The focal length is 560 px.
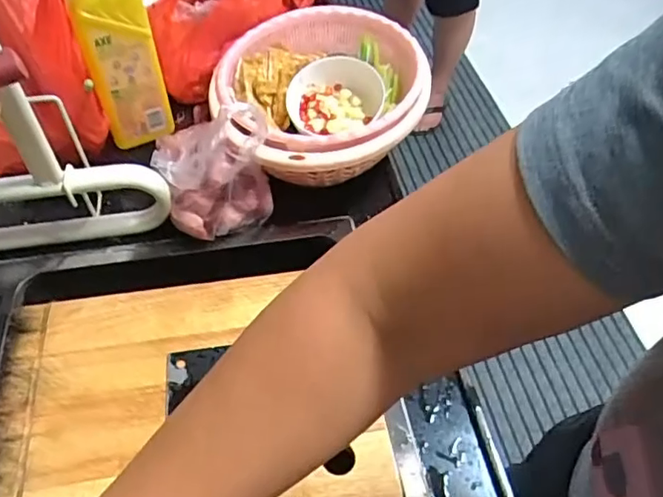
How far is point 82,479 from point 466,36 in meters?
1.62

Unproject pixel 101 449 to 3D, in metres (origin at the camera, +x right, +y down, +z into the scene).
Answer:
(-0.206, 0.180, 0.481)

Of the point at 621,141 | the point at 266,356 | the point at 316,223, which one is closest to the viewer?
the point at 621,141

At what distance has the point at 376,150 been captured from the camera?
2.015 feet

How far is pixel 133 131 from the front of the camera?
28.09 inches

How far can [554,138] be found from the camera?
8.51 inches

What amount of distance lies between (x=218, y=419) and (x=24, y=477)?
32.0 centimetres

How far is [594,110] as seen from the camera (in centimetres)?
20.7

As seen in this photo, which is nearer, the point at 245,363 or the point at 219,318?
the point at 245,363

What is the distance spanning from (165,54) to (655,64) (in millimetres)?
658

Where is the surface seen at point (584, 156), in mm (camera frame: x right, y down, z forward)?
(90, -33, 205)

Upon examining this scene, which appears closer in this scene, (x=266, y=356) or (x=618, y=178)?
(x=618, y=178)

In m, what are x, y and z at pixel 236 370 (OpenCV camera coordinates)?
(-0.046, 0.059, 0.265)

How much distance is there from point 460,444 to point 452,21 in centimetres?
138.2

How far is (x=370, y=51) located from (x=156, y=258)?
370 millimetres

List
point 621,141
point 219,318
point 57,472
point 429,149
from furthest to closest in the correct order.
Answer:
point 429,149
point 219,318
point 57,472
point 621,141

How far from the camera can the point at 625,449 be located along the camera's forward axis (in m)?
0.26

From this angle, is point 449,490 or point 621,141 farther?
point 449,490

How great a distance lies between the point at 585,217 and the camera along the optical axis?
0.20 m

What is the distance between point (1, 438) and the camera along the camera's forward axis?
48.4cm

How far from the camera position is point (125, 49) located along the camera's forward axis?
633mm

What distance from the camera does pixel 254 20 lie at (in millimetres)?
748

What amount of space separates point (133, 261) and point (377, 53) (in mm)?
397
